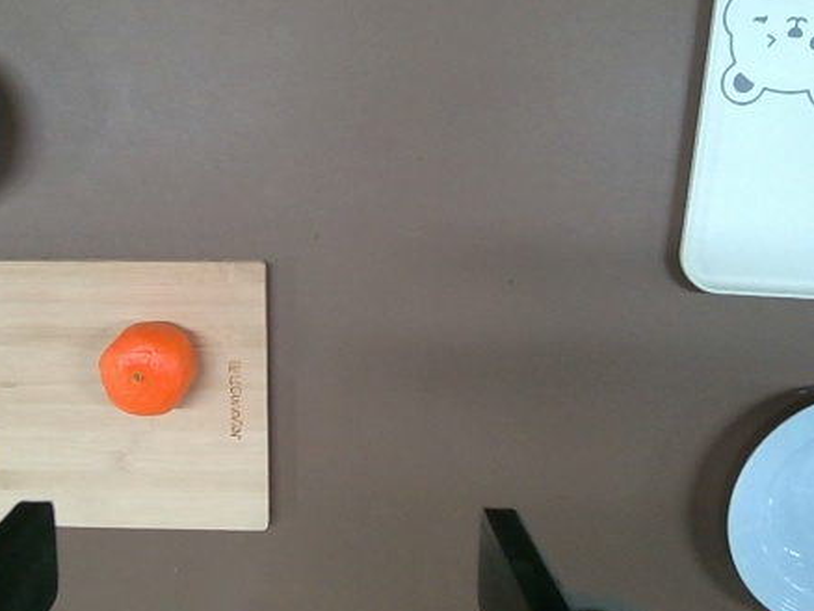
Prompt: To photograph it on a seamless paper sweep, which of the wooden board at pixel x=186, y=467 or the orange at pixel x=149, y=364 would need the shorter sheet?
Response: The orange

Prompt: If one arm comes in from the left edge of the photo and another from the right, which arm is nearer to the wooden board at pixel x=186, y=467, left or right?
Response: Left

